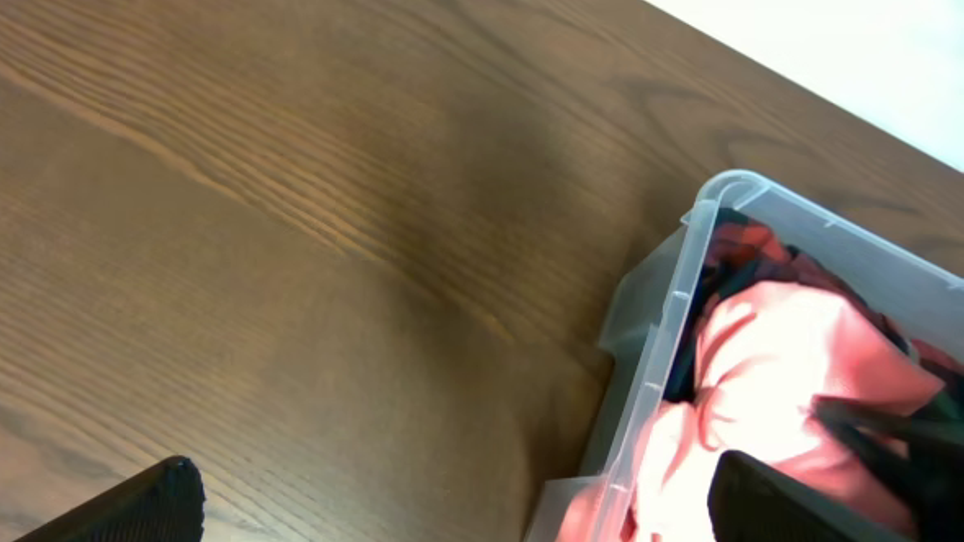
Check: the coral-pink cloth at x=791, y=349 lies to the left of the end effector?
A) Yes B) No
B
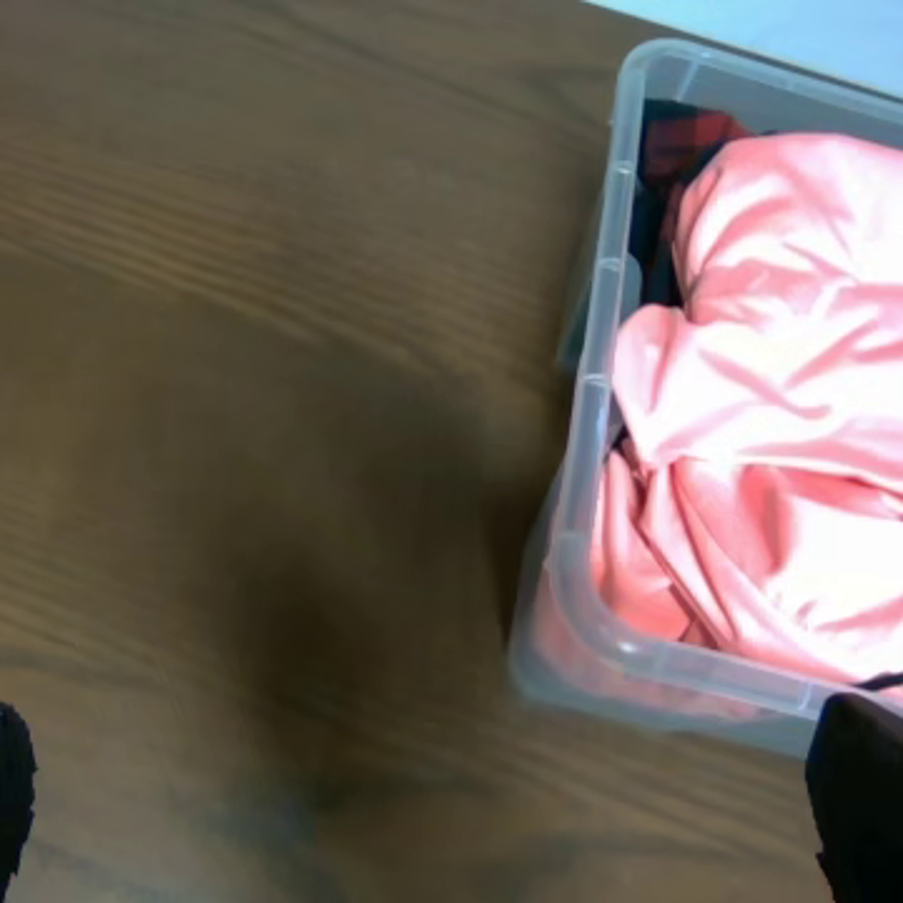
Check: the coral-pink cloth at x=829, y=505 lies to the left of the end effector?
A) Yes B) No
B
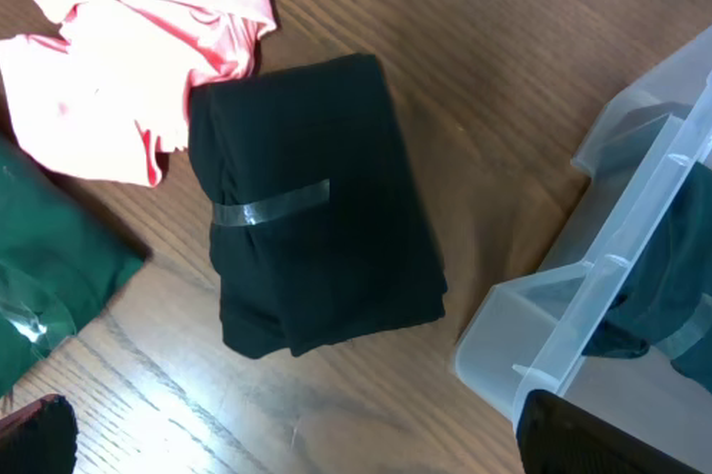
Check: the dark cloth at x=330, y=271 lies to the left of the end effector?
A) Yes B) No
B
